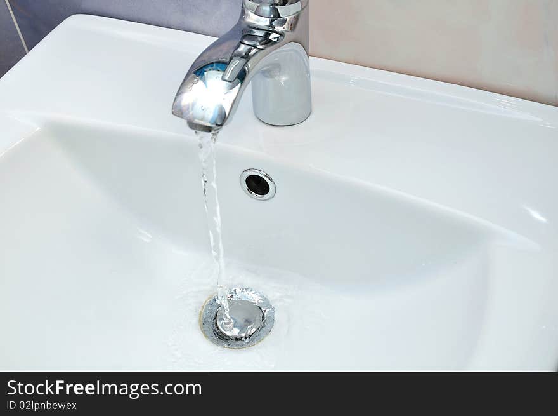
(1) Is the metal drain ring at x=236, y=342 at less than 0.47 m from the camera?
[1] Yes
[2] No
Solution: 2
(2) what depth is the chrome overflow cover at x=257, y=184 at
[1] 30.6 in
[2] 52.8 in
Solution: 1
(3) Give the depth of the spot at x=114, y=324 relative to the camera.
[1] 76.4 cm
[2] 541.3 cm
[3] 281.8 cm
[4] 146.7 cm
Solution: 1
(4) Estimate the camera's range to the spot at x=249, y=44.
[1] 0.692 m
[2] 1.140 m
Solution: 1
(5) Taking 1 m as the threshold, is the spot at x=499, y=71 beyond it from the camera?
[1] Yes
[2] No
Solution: 2
